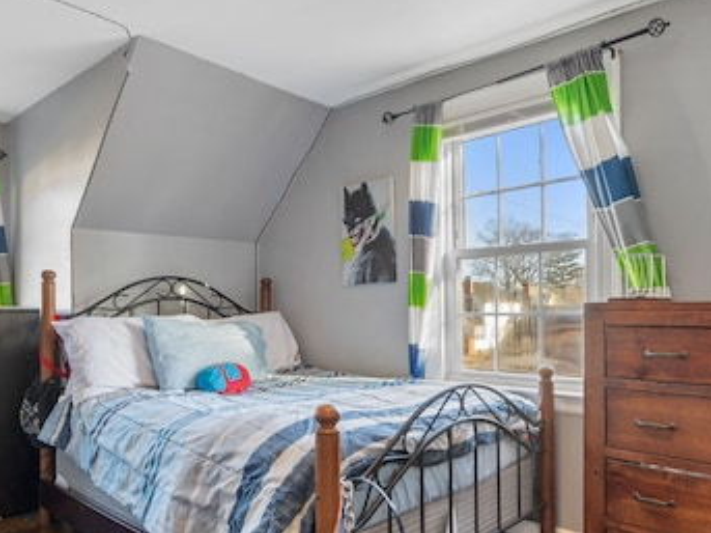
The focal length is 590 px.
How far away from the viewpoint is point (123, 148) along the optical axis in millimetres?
3144

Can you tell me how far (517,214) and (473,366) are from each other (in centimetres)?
80

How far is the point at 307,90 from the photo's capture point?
3438 mm

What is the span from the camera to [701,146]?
229 centimetres

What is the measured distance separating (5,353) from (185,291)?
106 cm

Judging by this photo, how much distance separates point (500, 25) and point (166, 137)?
69.9 inches

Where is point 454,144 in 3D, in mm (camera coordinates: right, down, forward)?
(520, -629, 3174)

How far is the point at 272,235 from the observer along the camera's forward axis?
13.1ft

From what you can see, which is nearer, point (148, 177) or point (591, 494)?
point (591, 494)

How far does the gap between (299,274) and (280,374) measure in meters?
0.72

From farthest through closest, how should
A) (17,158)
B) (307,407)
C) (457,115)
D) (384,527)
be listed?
(17,158) > (457,115) > (307,407) > (384,527)

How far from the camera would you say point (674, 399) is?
184cm

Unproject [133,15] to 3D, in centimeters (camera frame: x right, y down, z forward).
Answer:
(-94, -105, 262)

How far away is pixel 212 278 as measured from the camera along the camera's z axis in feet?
12.6

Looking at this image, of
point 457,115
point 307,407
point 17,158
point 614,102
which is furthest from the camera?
point 17,158

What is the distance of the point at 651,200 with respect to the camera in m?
2.39

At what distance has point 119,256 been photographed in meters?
3.46

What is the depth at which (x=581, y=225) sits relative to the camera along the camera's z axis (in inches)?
106

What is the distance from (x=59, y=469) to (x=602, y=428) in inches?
95.6

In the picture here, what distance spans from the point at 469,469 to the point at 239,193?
2314 mm

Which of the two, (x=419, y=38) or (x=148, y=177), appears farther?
(x=148, y=177)

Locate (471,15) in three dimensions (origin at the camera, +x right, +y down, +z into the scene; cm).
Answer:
(49, -104, 259)

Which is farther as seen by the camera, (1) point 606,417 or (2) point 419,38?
(2) point 419,38
